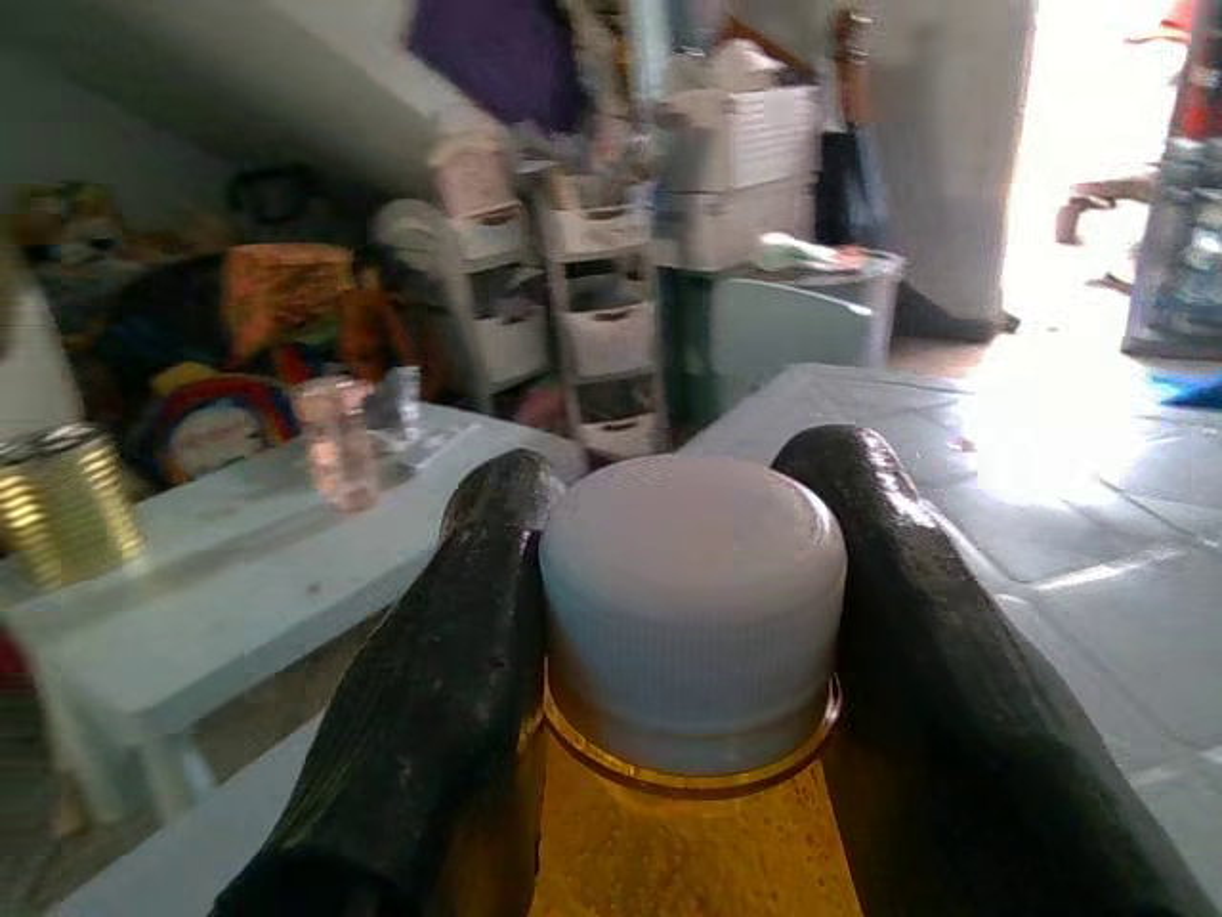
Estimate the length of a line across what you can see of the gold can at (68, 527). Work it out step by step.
Actual size ≈ 20.0 cm
Edges: (41, 432), (83, 579)
Size in the image = √((83 − 41)² + (579 − 432)²) = 153 px
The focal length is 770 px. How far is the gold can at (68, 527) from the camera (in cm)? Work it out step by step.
Depth = focal length × actual size ÷ size in the image = 770 × 20.0 ÷ 153 = 100.7 cm
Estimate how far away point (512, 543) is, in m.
0.069
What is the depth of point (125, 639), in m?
0.868
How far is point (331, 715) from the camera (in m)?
0.061
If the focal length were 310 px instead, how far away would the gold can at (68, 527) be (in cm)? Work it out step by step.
Depth = focal length × actual size ÷ size in the image = 310 × 20.0 ÷ 153 = 40.5 cm
